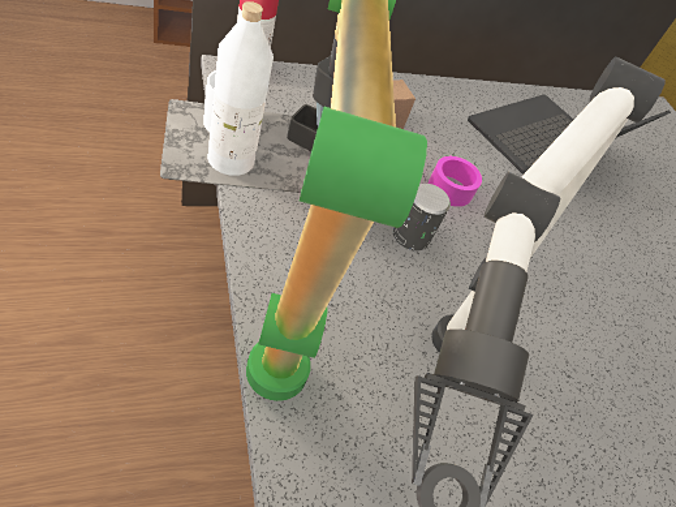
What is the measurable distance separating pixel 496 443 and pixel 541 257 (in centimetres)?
69.9

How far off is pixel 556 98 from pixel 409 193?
4.435ft

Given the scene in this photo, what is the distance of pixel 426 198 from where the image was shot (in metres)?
1.026

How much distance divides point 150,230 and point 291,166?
81.8 cm

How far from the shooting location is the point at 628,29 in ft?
5.584

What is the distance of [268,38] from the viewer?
1.230m

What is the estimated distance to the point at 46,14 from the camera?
7.680 feet

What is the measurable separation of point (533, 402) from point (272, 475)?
1.445 ft

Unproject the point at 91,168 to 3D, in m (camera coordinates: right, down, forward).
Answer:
(-0.792, -0.273, 1.903)

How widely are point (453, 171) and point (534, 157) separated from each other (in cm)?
24.5

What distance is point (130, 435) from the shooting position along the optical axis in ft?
4.631

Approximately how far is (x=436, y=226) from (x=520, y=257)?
47.5 cm

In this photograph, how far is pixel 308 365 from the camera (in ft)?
2.791

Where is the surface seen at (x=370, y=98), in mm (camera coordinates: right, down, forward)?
(25, -119, 451)

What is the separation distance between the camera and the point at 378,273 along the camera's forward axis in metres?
1.039

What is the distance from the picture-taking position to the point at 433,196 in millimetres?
1035

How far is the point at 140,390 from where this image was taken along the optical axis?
1.486 m

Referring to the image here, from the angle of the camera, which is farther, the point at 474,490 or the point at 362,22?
the point at 362,22

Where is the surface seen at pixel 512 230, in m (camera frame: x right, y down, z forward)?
(0.174, -0.023, 0.584)
